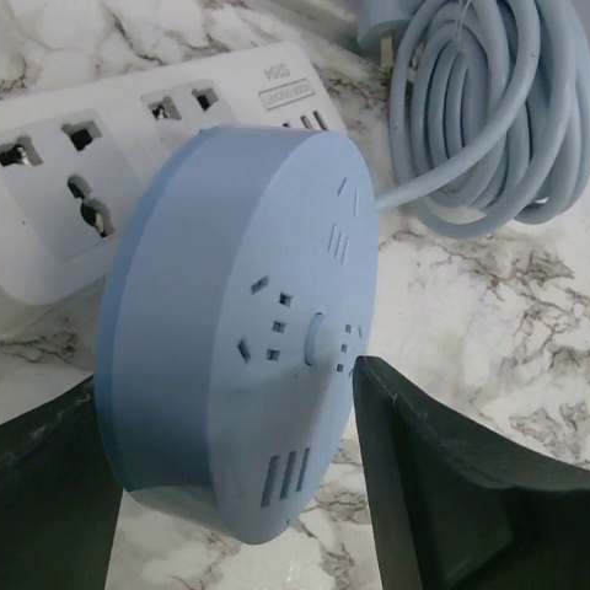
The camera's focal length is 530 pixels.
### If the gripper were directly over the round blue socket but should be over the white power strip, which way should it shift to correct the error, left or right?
Left.

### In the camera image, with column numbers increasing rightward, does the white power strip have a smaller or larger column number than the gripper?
Smaller.

